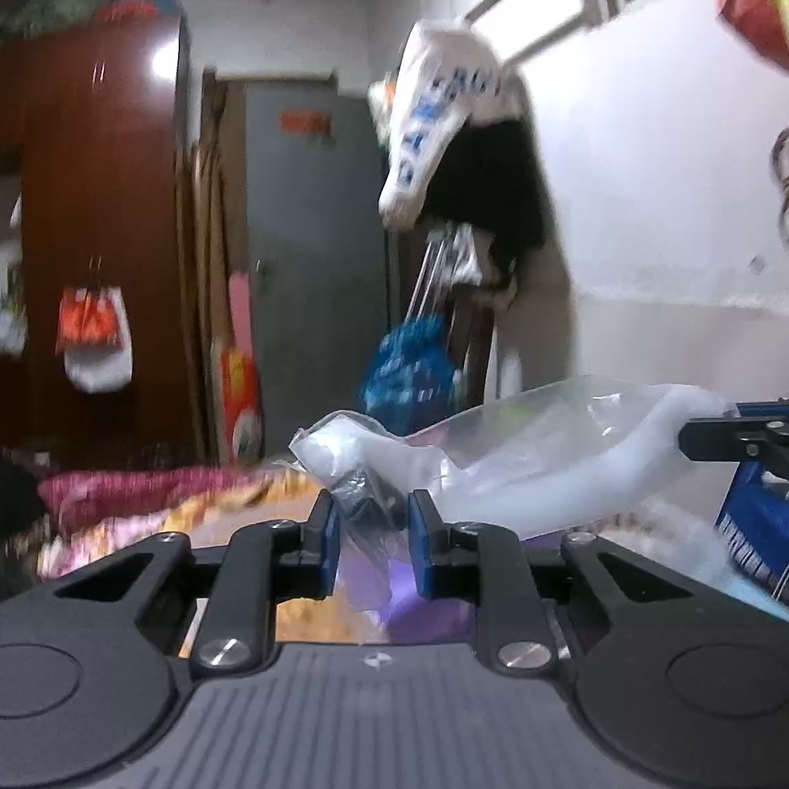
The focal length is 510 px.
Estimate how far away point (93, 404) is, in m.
2.09
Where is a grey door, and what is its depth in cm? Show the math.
Location: (318, 258)
Opposite edges: (249, 270), (385, 265)
Size in the image = sqrt((385 - 249)^2 + (270 - 265)^2) = 136 px
Physical size: about 71.9 cm
Distance = focal length * physical size / size in the image = 510 * 71.9 / 136 = 269.6 cm
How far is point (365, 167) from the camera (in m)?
2.53
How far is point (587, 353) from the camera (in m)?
1.19
